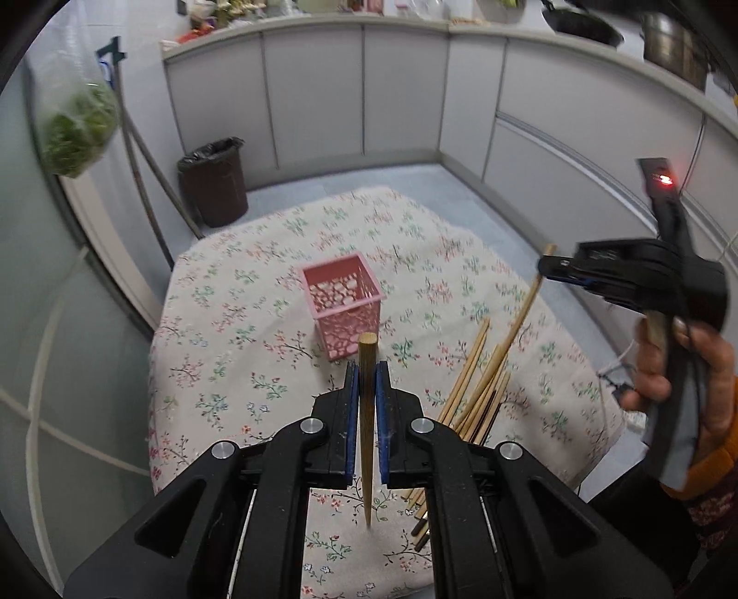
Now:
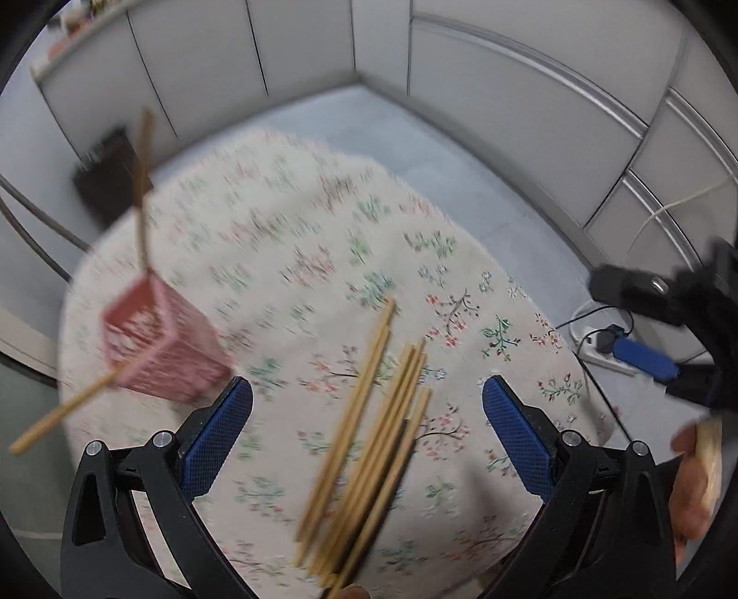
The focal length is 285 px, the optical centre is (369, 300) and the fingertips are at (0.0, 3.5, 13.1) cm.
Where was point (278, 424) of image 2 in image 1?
[411, 382]
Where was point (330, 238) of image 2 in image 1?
[448, 277]
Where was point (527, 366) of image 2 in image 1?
[565, 372]
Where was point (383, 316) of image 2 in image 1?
[482, 328]
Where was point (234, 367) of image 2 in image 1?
[378, 343]
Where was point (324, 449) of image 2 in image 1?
[442, 402]
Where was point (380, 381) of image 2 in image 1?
[480, 365]
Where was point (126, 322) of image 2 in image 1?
[327, 281]
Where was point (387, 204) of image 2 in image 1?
[484, 263]
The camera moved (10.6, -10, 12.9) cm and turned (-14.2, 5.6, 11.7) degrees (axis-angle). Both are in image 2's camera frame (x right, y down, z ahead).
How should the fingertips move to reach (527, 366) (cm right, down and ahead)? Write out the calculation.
In image 1: (565, 372)
Lens distortion: noticeable, but triangulation still works here
Without the rotation = (565, 372) rotated by (14.2, -5.6, -11.7) degrees = (527, 263)
Shift in y = 263 - 366 = -103 px
Pixels from centre = 263 - 300 = -37 px
Depth = (focal length * move down - pixels from centre * move ahead) / shift = (285 * (-10) - (-37) * 12.9) / (-103) = (-2850 - (-477.3)) / (-103) = -2372.7 / (-103) = 23.0 cm
Right of the camera ~ 14.7 cm
Down from the camera ~ 6.0 cm
Offset = (right, down, depth) - fingertips = (14.7, 6.0, 23.0) - (0.0, 3.5, 13.1) = (14.7, 2.5, 9.9) cm
Between the fingers? no
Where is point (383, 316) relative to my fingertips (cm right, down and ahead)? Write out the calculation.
In image 1: (482, 328)
Lens distortion: small
Without the rotation = (482, 328) rotated by (14.2, -5.6, -11.7) degrees = (449, 237)
Shift in y = 237 - 316 = -79 px
Pixels from centre = 237 - 300 = -63 px
Depth = (focal length * move down - pixels from centre * move ahead) / shift = (285 * (-10) - (-63) * 12.9) / (-79) = (-2850 - (-812.7)) / (-79) = -2037.3 / (-79) = 25.8 cm
Right of the camera = (x - centre x) * depth / focal length = (383 - 369) * 25.8 / 285 = 1.3 cm
Down from the camera = (y - centre y) * depth / focal length = (316 - 300) * 25.8 / 285 = 1.4 cm
Offset = (right, down, depth) - fingertips = (1.3, 1.4, 25.8) - (0.0, 3.5, 13.1) = (1.3, -2.1, 12.7) cm
Between the fingers? no
